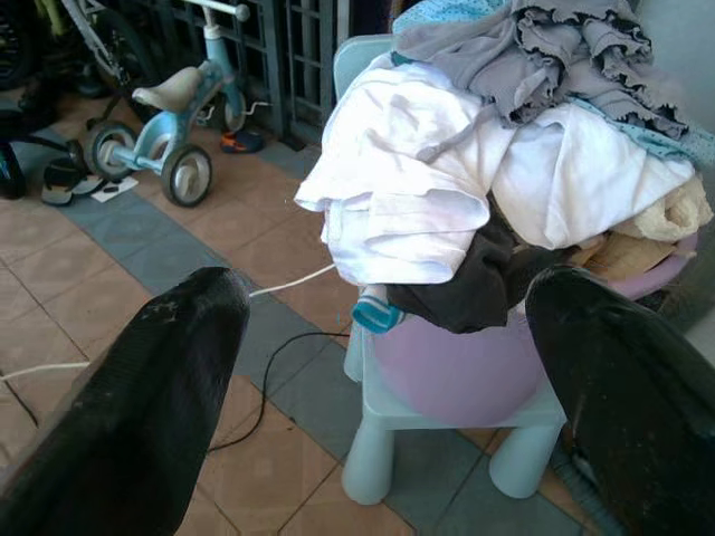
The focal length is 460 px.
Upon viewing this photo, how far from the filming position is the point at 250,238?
4.051ft

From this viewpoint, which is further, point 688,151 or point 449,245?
point 688,151

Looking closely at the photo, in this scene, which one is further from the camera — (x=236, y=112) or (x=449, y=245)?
(x=236, y=112)

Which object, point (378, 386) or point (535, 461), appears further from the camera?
point (535, 461)

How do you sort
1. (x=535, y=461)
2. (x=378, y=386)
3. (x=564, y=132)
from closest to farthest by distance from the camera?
(x=564, y=132), (x=378, y=386), (x=535, y=461)

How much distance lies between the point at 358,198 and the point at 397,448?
0.68 metres

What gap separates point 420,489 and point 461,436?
0.13 meters

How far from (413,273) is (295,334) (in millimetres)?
768

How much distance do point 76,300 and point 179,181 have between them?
39.6cm

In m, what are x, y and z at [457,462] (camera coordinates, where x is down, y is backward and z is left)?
(0.381, -0.883, -0.183)

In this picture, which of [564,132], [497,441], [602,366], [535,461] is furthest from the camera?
[497,441]

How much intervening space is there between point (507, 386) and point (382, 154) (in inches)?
12.22

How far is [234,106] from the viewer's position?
150.3cm

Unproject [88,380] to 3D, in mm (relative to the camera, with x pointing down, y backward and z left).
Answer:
(15, -60, 36)

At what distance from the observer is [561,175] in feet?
1.15

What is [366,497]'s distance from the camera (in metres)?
0.82

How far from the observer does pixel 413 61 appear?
43.5cm

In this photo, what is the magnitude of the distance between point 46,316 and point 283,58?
97.2 centimetres

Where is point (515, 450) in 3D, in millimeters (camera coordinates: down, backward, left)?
(324, -800, -267)

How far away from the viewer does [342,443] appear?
88.7 centimetres

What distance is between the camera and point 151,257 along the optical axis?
3.854 ft

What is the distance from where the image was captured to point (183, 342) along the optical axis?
6.8 cm

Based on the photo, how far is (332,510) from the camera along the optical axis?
2.694 ft
